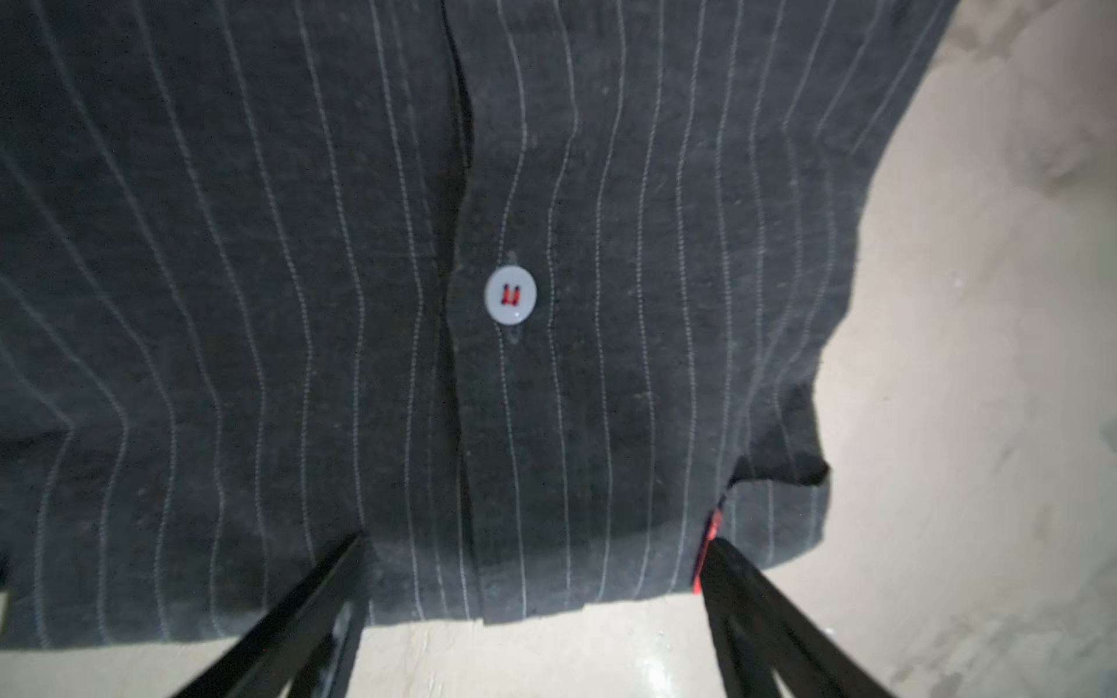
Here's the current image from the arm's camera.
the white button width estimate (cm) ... 1.3
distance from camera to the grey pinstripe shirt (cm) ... 8.3
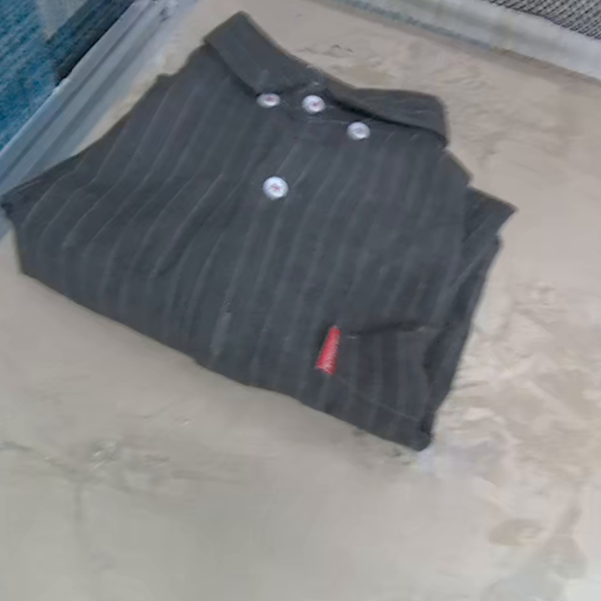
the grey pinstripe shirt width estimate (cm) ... 22.5
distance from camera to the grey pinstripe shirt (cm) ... 29.1
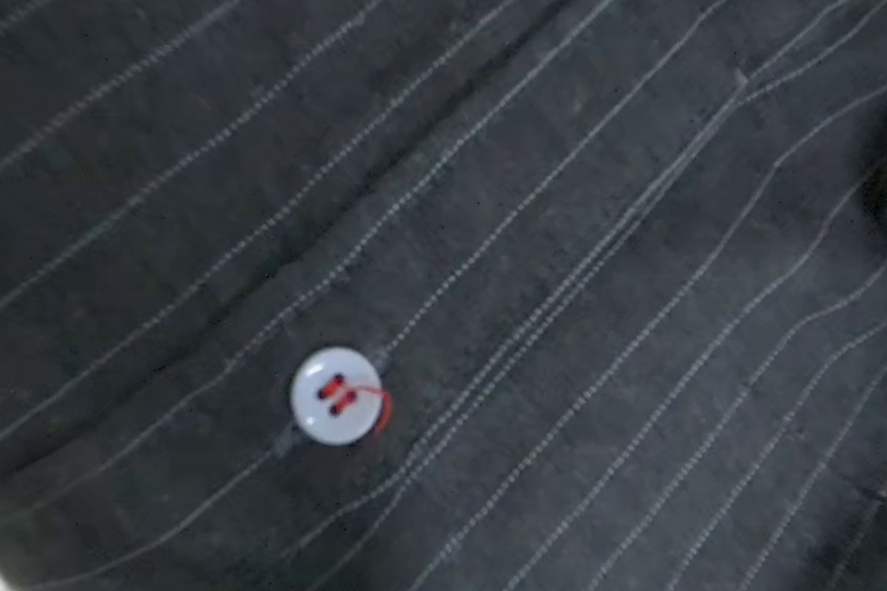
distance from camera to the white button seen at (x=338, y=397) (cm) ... 10.3
